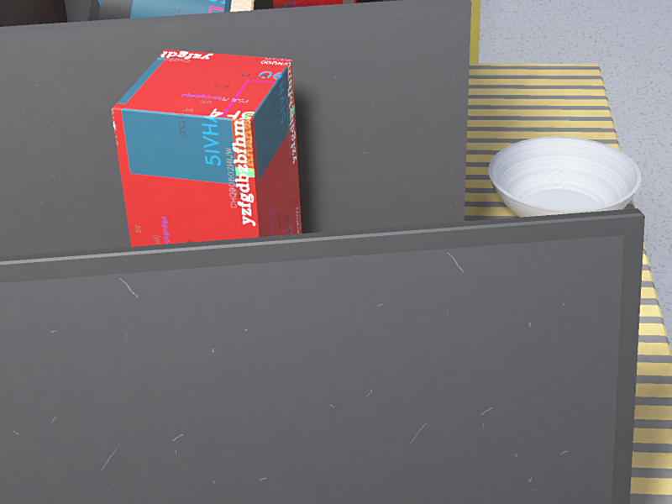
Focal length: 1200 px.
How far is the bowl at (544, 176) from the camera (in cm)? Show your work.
Actual size ≈ 11.3 cm
Opposite edges: (490, 180), (639, 169)
Size in pixels = √((639 − 490)² + (180 − 169)²) = 149 px
Depth = focal length × actual size / size in pixels = 1200 × 11.3 / 149 = 91.0 cm
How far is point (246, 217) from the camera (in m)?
0.635
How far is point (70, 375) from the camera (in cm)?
52.1
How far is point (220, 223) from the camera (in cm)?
64.1
